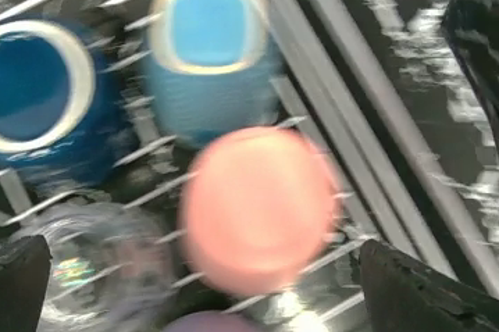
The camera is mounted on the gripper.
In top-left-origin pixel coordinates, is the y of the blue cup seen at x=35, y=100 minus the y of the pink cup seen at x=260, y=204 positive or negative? Negative.
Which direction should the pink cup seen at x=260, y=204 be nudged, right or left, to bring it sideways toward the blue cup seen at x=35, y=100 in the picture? Left.
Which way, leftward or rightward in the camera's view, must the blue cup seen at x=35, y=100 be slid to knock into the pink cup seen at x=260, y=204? Rightward.
